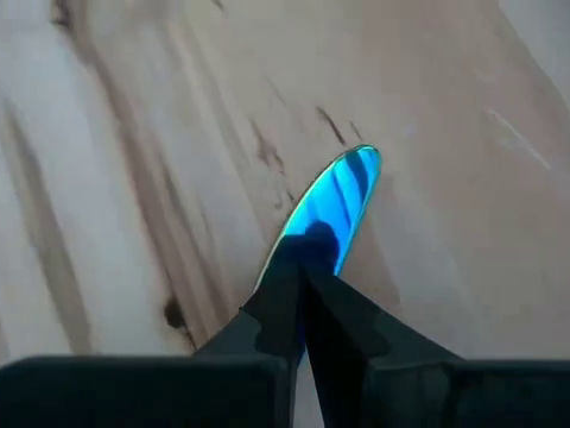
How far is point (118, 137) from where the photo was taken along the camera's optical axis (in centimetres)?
12.0

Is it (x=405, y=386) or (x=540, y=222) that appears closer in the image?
(x=405, y=386)

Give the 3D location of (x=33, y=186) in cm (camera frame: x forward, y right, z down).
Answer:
(11.8, -8.0, -0.9)

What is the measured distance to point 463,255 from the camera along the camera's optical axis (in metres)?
0.117

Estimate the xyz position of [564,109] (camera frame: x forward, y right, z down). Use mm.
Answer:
(123, 86, -32)

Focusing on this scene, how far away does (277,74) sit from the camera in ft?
0.405

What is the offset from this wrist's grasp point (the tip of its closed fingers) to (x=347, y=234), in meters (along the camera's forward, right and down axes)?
(0.006, 0.014, -0.012)

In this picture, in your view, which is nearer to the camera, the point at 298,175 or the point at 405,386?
the point at 405,386

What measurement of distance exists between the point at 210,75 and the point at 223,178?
34 millimetres

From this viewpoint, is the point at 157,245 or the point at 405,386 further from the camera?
the point at 157,245

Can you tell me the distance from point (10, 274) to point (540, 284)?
0.159 metres

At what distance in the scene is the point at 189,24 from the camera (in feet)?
0.412

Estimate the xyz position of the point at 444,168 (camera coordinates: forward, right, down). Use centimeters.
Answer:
(12.0, 4.9, -1.4)

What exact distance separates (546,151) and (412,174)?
4.2 cm

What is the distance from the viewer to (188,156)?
0.120 metres

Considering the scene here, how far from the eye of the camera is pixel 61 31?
12.5 centimetres

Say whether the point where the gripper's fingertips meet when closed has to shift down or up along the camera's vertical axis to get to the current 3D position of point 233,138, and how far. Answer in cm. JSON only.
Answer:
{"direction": "up", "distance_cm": 4.2}

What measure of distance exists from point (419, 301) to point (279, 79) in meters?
0.080

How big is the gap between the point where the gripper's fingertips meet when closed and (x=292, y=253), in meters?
0.008

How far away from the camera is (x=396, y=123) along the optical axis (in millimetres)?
122

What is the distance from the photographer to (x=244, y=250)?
0.116 m

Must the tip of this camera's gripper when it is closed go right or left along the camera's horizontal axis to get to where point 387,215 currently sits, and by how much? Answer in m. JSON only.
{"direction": "right", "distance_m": 0.026}

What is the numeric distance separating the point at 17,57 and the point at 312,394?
14.3cm

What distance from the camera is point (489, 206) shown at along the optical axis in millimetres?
119

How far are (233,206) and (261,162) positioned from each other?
16 millimetres
